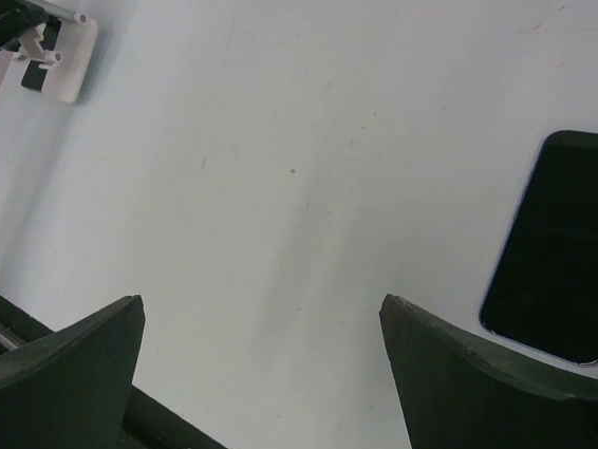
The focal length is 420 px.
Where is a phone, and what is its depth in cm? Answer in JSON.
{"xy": [540, 305], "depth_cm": 26.3}
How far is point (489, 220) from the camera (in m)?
0.293
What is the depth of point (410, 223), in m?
0.319
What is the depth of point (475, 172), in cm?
30.4
